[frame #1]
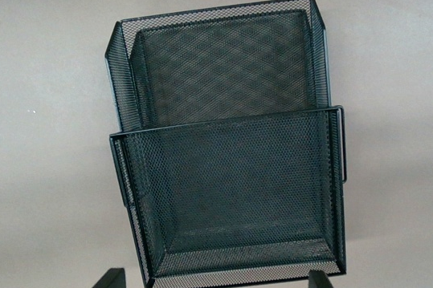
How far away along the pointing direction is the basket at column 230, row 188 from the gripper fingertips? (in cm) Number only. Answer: 33.5
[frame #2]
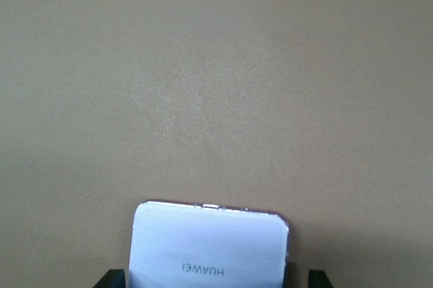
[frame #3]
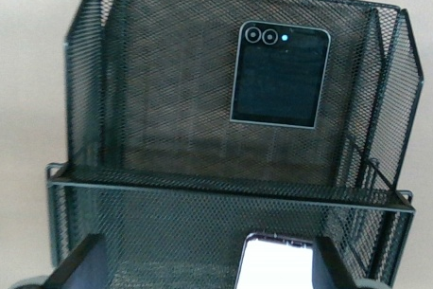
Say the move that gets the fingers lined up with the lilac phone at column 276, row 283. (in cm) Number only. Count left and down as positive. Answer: -4.2, 8.2
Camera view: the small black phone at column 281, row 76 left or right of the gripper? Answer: right
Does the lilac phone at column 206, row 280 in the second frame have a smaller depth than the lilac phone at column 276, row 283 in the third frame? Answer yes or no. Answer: yes
